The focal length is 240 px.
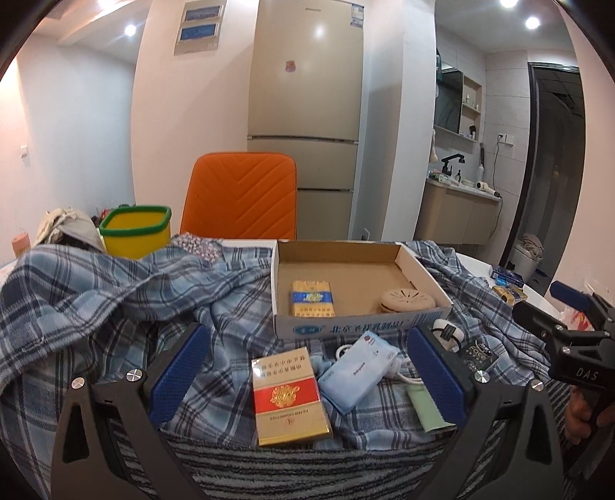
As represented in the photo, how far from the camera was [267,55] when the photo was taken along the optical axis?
0.746m

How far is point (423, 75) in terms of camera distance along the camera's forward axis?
0.910 meters

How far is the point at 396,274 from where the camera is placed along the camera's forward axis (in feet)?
1.329

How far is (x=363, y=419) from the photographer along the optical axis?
17.5cm

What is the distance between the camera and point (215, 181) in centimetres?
65.6

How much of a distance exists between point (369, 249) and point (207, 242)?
307 millimetres

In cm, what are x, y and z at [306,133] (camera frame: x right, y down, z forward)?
(0.1, -54.9, 95.4)

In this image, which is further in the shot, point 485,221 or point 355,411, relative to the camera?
point 485,221

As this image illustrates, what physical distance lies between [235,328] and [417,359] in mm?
201

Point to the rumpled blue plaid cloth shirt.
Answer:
(115, 308)

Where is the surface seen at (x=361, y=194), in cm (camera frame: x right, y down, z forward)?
(39.4, -44.3, 160.7)

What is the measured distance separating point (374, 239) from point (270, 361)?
1.345 meters

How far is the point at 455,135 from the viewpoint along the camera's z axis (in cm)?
148.6

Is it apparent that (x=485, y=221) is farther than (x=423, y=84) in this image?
Yes

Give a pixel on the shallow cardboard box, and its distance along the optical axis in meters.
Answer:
(348,269), 0.404 meters

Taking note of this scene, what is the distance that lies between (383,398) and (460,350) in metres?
0.112

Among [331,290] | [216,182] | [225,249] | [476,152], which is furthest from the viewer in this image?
[476,152]

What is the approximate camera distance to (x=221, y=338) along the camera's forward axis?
0.235 m

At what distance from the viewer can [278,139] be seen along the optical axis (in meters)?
0.951
